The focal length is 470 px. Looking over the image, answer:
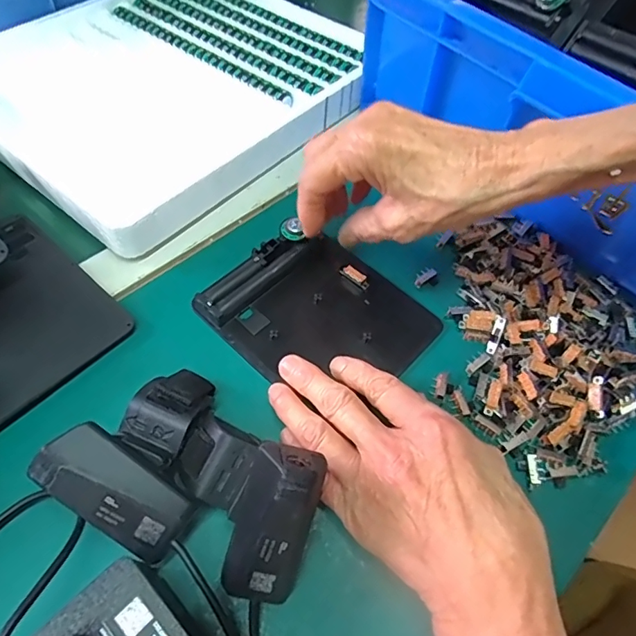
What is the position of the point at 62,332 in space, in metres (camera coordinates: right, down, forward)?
(-0.157, 0.009, 0.290)

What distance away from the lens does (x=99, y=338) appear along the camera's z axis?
0.955 ft

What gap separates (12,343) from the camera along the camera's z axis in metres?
0.28

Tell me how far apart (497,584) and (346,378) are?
124mm

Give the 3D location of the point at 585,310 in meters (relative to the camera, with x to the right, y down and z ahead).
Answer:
(0.179, -0.005, 0.317)

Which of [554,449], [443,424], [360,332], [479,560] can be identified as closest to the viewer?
[479,560]

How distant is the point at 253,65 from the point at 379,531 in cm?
40.6

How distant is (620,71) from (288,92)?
0.827ft

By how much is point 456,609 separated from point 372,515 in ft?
0.16

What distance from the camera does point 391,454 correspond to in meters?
0.22

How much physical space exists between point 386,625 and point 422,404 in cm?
10.5

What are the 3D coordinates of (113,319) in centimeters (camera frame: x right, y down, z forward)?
(-12.9, 0.1, 29.9)

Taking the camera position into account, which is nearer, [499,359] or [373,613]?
[373,613]

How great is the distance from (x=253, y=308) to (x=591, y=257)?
9.72 inches

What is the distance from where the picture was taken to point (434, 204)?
0.24 metres

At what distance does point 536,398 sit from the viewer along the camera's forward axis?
27.5 centimetres

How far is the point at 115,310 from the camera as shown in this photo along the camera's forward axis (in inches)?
11.91

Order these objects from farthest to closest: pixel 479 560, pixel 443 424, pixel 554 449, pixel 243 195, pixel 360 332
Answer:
pixel 243 195, pixel 360 332, pixel 554 449, pixel 443 424, pixel 479 560

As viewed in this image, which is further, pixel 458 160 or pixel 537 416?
pixel 537 416

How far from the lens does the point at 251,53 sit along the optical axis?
17.59 inches

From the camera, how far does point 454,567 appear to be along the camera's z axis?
0.657 feet

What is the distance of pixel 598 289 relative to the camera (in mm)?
336
